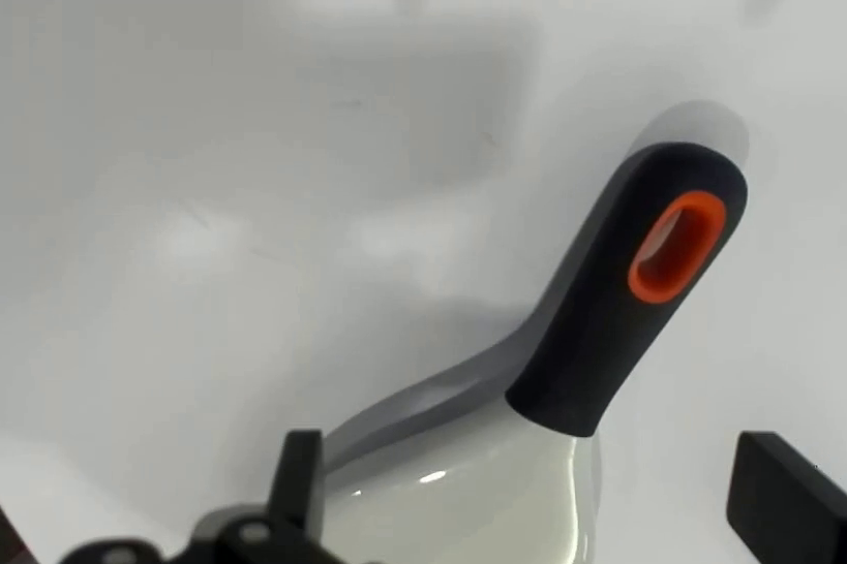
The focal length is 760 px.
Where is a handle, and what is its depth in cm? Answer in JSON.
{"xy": [663, 218], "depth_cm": 21.9}
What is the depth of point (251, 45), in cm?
21.9
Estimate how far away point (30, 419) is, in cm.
30.8
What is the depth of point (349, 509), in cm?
30.5
